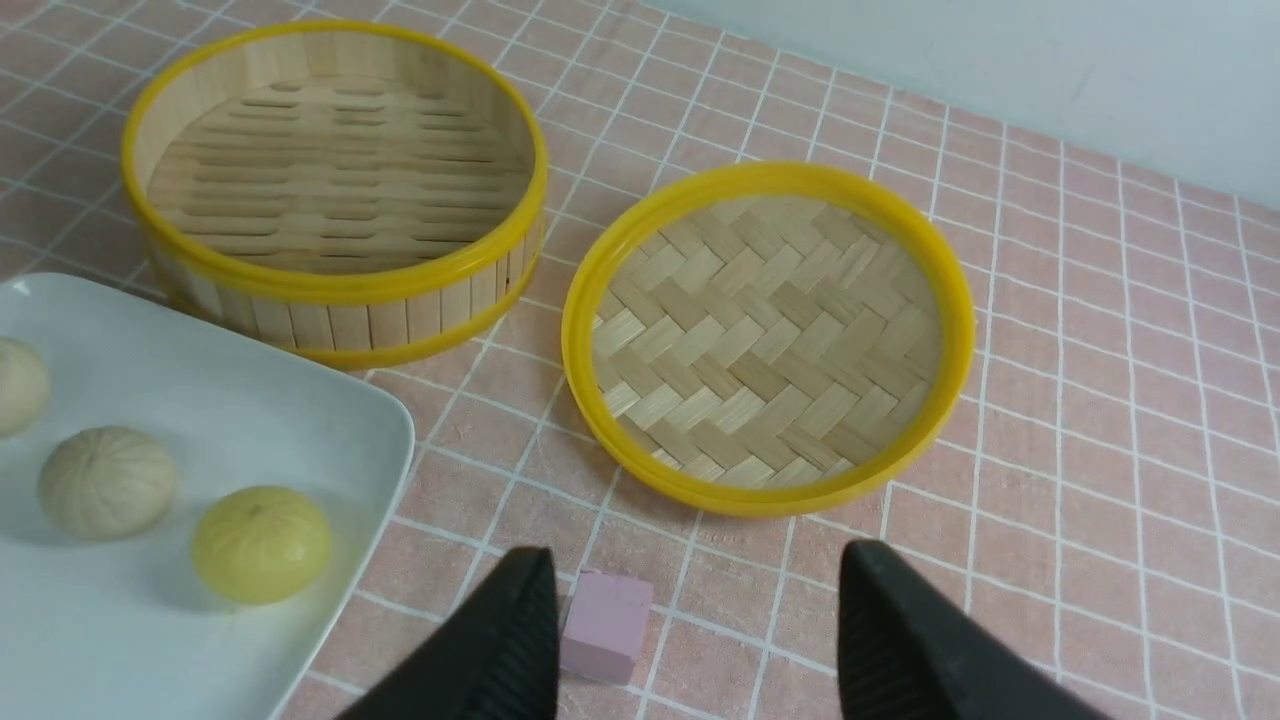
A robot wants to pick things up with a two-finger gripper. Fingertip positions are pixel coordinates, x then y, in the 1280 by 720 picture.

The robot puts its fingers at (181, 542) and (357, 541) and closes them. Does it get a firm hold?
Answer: Yes

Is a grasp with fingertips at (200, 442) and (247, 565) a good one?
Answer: No

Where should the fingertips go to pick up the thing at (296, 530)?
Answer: [[175, 594], [353, 524]]

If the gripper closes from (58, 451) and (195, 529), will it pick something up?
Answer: Yes

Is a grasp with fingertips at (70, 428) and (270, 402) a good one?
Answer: No

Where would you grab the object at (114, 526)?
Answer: [[29, 540], [199, 457]]

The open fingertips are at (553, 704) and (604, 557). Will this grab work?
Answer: Yes

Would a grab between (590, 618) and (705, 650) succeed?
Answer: No

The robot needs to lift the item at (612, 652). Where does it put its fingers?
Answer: [[544, 618], [661, 649]]

